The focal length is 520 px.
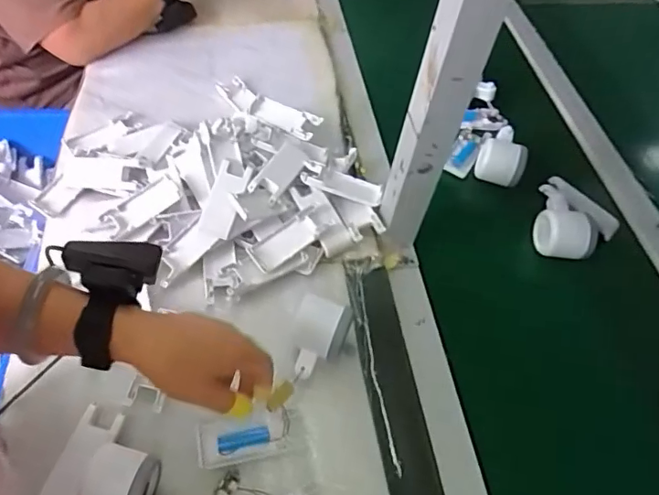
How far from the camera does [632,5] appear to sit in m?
1.07

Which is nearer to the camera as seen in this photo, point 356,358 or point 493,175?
point 356,358

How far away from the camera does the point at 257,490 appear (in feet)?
1.60

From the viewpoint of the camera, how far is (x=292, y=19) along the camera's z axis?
0.90 m

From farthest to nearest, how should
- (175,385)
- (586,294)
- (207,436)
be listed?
(586,294), (207,436), (175,385)

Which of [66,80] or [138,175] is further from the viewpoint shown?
[66,80]

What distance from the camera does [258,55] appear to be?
0.83 metres

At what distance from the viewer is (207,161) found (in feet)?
2.03

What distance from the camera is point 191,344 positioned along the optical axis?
1.309 ft

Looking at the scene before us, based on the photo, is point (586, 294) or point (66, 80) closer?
point (586, 294)

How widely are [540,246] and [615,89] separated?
3.048 feet

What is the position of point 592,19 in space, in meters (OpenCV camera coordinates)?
(0.557, -0.486, 1.121)

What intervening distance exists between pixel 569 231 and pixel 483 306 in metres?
0.16

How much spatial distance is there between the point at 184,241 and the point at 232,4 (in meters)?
0.56

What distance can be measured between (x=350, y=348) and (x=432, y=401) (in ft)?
0.33

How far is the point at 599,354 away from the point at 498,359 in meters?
0.13

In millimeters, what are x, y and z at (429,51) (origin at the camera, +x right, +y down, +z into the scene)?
(86, -171, 450)

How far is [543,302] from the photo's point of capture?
2.443ft

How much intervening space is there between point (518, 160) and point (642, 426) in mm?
381

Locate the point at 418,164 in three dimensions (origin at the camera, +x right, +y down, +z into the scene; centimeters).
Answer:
(8.9, -8.5, 53.2)

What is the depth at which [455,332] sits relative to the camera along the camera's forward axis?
0.78 metres

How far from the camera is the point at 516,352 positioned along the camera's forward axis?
0.78 metres

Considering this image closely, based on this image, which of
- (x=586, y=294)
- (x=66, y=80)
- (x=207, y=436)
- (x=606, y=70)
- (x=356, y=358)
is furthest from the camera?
(x=606, y=70)
